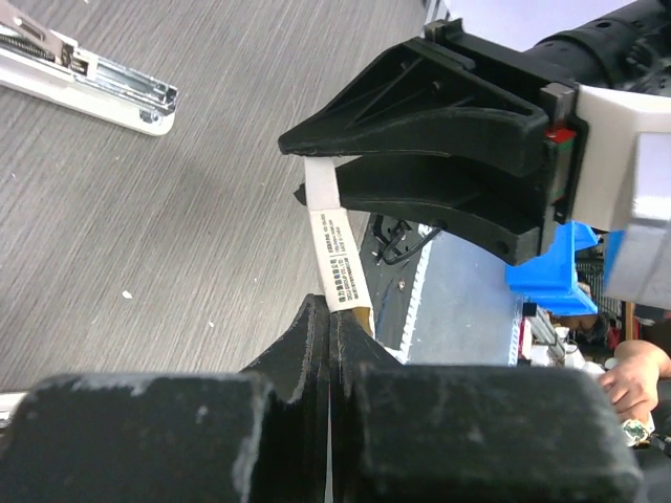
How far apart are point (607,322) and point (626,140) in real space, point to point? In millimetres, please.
Around 3517 mm.

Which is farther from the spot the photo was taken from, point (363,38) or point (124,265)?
Point (363,38).

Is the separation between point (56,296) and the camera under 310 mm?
Yes.

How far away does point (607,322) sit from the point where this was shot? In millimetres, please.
Around 3028 mm.

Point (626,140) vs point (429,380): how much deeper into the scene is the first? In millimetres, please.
Around 99 mm.

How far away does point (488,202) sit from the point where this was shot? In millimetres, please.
Around 187 mm.

